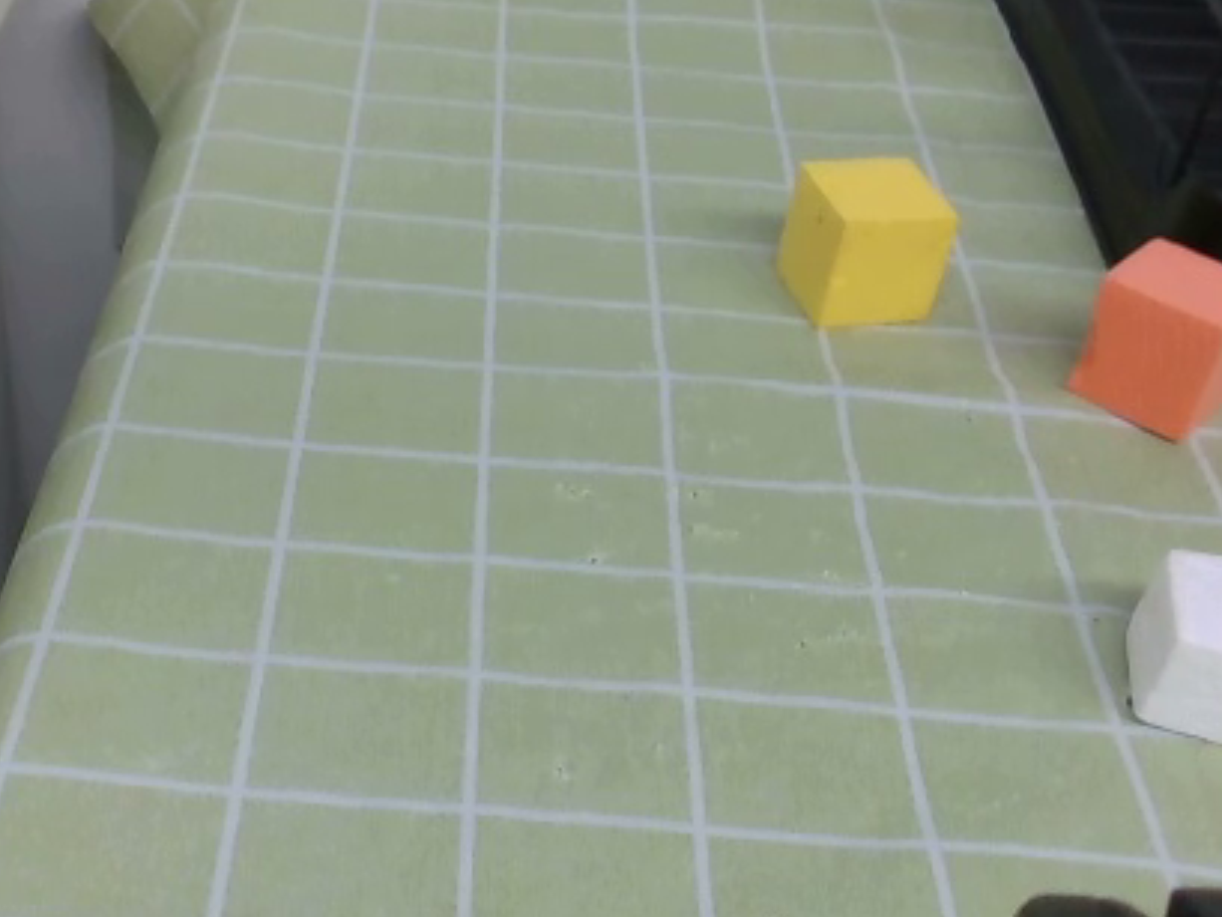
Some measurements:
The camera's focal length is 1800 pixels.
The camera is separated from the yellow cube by 52.6 cm.
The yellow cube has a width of 5.2 cm.
